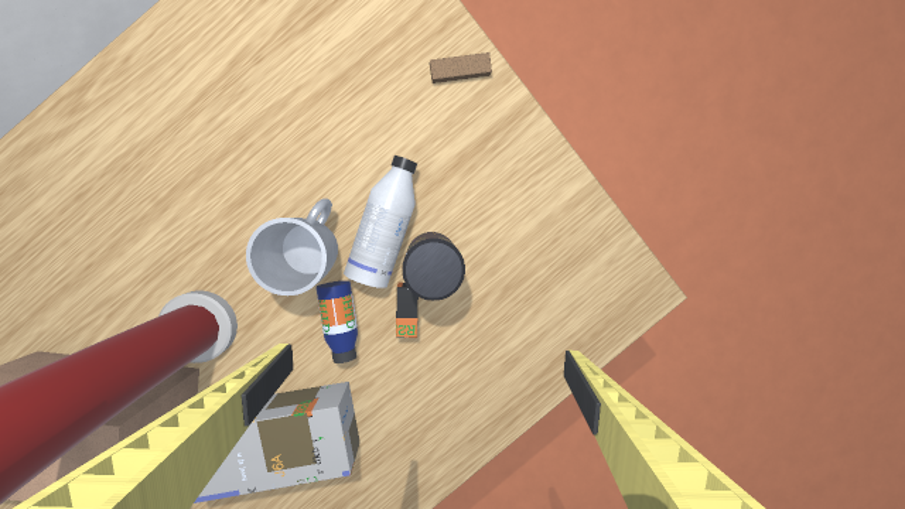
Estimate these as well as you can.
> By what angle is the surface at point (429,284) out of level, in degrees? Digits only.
0
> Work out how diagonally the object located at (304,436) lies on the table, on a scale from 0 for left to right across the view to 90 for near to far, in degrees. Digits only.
8
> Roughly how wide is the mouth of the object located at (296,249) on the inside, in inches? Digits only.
2.9
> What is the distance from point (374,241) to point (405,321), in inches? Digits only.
4.4
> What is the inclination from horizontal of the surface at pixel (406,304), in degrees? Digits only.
0
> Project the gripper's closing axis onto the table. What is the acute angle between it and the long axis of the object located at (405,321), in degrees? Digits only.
89
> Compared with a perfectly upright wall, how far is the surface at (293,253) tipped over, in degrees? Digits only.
89
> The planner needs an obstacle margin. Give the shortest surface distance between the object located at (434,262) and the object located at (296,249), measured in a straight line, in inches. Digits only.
3.2
